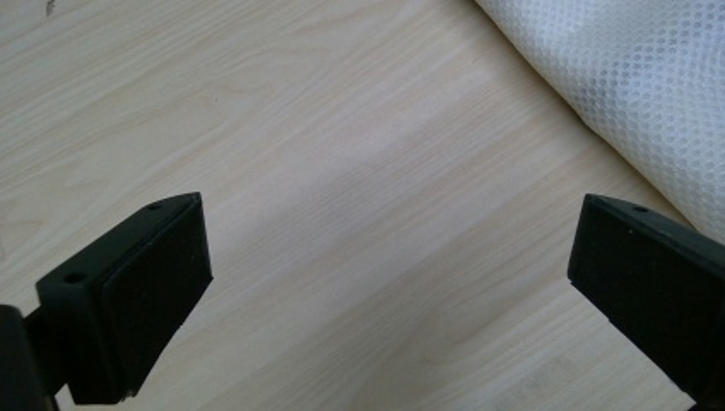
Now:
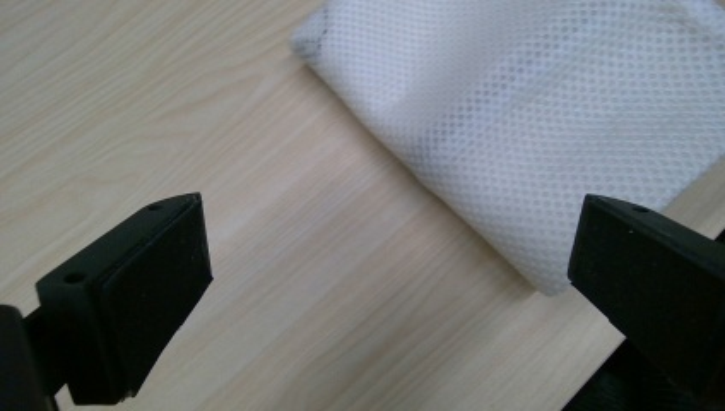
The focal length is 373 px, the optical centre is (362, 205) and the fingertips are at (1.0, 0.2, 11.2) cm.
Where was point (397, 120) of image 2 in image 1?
[572, 52]
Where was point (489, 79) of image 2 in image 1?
[704, 9]
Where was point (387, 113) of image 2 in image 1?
[560, 44]
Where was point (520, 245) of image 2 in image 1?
[704, 202]
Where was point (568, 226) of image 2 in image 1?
out of view
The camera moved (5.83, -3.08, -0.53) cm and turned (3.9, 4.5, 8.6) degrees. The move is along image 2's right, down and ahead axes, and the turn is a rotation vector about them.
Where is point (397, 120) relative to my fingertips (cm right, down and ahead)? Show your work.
Match in image 1: (572, 52)
Lens distortion: small
Corrected for the turn = (572, 52) rotated by (-3.9, -4.5, -8.6) degrees = (509, 60)
Disparity in x = 509 − 397 = 112 px
Pixels from centre = 509 − 362 = 147 px
Depth = (focal length × move right − pixels from centre × move ahead) / disparity = (373 × 5.83 − 147 × (-0.53)) / 112 = (2174.59 − (-77.91)) / 112 = 2252.5 / 112 = 20.1 cm
Right of the camera = (x − centre x) × depth / focal length = (397 − 362) × 20.1 / 373 = 1.9 cm
Down from the camera = (y − centre y) × depth / focal length = (120 − 205) × 20.1 / 373 = -4.6 cm
From the fingertips = (right, down, depth) − fingertips = (1.9, -4.6, 20.1) − (1.0, 0.2, 11.2) = (0.9, -4.8, 8.9) cm
Between the fingers? no
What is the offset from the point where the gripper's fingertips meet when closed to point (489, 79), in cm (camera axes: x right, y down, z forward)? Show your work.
Match in image 1: (704, 9)
Lens distortion: small
Corrected for the turn = (704, 9) rotated by (-3.9, -4.5, -8.6) degrees = (616, 9)
Disparity in x = 616 − 489 = 127 px
Pixels from centre = 616 − 362 = 254 px
Depth = (focal length × move right − pixels from centre × move ahead) / disparity = (373 × 5.83 − 254 × (-0.53)) / 127 = (2174.59 − (-134.62)) / 127 = 2309.21 / 127 = 18.2 cm
Right of the camera = (x − centre x) × depth / focal length = (489 − 362) × 18.2 / 373 = 6.2 cm
Down from the camera = (y − centre y) × depth / focal length = (79 − 205) × 18.2 / 373 = -6.1 cm
From the fingertips = (right, down, depth) − fingertips = (6.2, -6.1, 18.2) − (1.0, 0.2, 11.2) = (5.2, -6.3, 7.0) cm
Between the fingers? no
